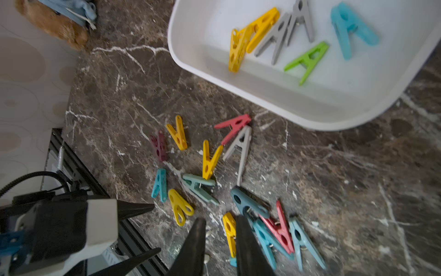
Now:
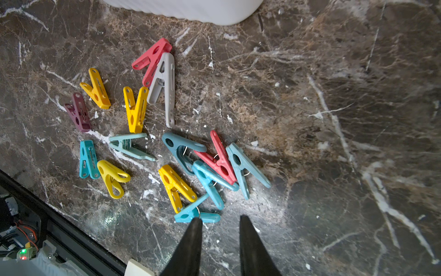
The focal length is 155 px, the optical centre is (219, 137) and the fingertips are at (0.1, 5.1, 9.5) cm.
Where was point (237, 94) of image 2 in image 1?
[305, 177]
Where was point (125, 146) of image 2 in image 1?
[196, 186]
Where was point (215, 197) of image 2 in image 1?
[270, 256]
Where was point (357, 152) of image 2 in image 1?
[419, 268]
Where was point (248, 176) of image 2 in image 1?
[304, 250]
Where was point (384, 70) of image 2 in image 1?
out of view
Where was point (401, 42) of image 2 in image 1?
out of view
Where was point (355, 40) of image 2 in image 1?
[435, 170]
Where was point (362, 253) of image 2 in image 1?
out of view
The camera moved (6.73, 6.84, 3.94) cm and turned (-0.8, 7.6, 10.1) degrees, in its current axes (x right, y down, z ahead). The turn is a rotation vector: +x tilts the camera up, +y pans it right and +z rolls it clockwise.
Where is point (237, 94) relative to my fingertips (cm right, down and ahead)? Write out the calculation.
Same point in image 1: (305, 177)
Lens distortion: small, but non-square pixels can throw off triangulation
Estimated depth ≈ 16.4 cm
Right of the camera ≈ 1.9 cm
Down from the camera ≈ -4.2 cm
Offset = (right, down, depth) - fingertips = (1.9, -4.2, 16.4) - (0.1, 5.1, 9.5) = (1.8, -9.3, 6.9) cm
Between the fingers? no
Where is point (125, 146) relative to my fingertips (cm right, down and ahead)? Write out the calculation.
Same point in image 1: (196, 186)
Lens distortion: small
Corrected for the turn = (196, 186) rotated by (0.8, -7.6, -10.1) degrees = (184, 190)
Parallax in x = 184 - 125 = 59 px
Pixels from centre = 184 - 219 = -35 px
Depth = (focal length · move right - pixels from centre · move ahead) / parallax = (155 · 6.73 - (-35) · 3.94) / 59 = (1043.15 - (-137.9)) / 59 = 1181.05 / 59 = 20.0 cm
Right of the camera = (x - centre x) · depth / focal length = (125 - 219) · 20.0 / 155 = -12.1 cm
Down from the camera = (y - centre y) · depth / focal length = (146 - 137) · 20.0 / 155 = 1.2 cm
Offset = (right, down, depth) - fingertips = (-12.1, 1.2, 20.0) - (0.1, 5.1, 9.5) = (-12.2, -3.9, 10.5) cm
Between the fingers? no
